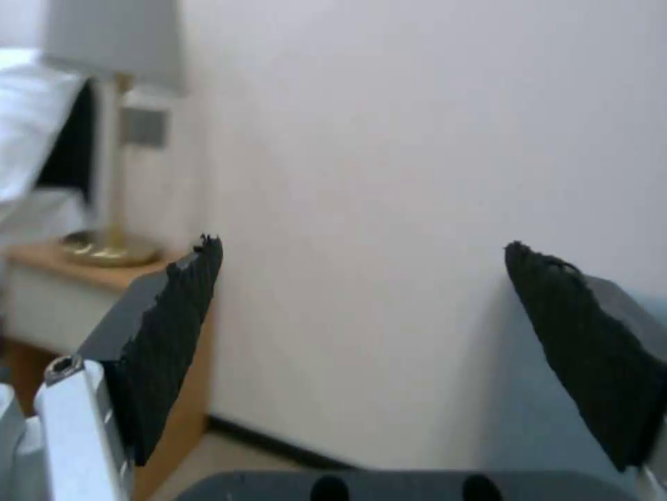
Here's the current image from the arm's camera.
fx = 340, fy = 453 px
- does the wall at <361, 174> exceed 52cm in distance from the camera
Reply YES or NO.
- YES
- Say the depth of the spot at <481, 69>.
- ~85.8cm
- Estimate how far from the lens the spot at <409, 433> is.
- ~97.2cm
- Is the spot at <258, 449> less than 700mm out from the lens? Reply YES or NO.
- NO
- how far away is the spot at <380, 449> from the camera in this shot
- ~99.5cm
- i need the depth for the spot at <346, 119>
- ~95.5cm
